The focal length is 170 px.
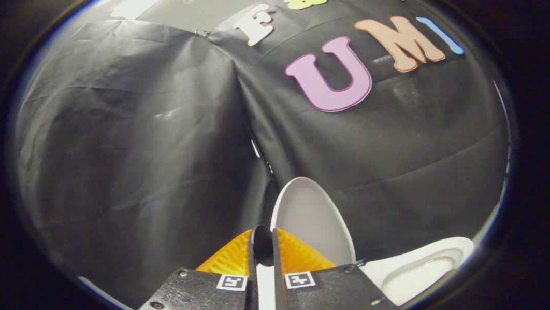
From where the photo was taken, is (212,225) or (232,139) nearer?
(212,225)

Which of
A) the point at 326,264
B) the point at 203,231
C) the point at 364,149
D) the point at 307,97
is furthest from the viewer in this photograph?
the point at 307,97

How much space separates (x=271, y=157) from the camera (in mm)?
658

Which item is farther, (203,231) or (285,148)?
(285,148)

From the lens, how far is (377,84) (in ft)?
1.432

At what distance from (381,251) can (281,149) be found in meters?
0.634

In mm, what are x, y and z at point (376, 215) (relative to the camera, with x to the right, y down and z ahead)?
(352, 236, 457)

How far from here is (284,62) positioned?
617 millimetres

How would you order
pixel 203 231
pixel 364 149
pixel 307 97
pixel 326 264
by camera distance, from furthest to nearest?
pixel 307 97, pixel 364 149, pixel 203 231, pixel 326 264

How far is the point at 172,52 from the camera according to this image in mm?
596

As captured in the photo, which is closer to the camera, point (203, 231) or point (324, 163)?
point (203, 231)

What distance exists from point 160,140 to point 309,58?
64.0 centimetres

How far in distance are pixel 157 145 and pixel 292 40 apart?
725mm

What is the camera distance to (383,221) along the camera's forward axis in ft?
1.452

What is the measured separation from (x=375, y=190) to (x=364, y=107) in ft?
1.022

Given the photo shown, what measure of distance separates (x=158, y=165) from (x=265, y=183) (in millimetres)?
372

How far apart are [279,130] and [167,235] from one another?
0.564 metres

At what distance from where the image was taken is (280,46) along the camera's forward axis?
613 millimetres

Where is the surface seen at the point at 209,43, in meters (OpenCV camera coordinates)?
(-0.436, -0.874, 0.820)

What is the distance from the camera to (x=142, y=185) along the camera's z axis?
0.325 m

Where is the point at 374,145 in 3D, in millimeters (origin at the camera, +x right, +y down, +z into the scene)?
(317, -34, 461)

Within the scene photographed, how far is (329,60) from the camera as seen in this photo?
1.687 feet

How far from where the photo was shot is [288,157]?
24.72 inches
